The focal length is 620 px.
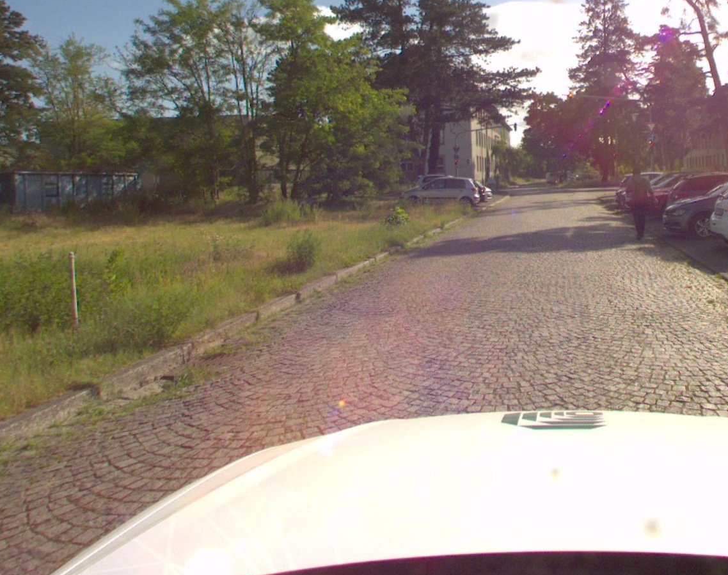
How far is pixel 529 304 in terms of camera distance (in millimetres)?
7197

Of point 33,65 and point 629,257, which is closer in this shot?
point 629,257

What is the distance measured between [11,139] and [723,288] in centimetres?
5873

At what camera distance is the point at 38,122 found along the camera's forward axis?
57.4 m

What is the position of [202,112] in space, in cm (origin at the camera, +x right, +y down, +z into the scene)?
(-614, -702, 2697)

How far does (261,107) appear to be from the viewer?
91.0ft

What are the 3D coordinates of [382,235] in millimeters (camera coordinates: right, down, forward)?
(520, -1185, 14970)

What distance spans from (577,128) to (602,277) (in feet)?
213

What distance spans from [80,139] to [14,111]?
26.9 feet

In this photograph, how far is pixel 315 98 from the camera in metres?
26.6

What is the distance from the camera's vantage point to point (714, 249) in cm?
1097

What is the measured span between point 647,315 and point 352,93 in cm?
2694

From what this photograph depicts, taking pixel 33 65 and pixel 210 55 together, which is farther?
pixel 33 65

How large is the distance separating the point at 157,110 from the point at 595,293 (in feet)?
81.1

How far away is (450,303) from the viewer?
7573 millimetres

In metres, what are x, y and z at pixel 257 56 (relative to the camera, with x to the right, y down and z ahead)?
(-4.44, -9.93, 28.27)

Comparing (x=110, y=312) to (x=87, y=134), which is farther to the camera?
(x=87, y=134)

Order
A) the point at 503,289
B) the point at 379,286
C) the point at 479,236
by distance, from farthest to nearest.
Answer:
the point at 479,236 > the point at 379,286 > the point at 503,289

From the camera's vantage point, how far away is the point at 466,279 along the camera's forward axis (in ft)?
29.9

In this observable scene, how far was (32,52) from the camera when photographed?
5845 centimetres

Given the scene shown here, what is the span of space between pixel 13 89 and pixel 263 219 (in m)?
44.1

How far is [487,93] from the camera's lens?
47647mm

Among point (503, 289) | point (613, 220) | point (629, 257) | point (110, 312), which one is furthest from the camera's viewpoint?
point (613, 220)
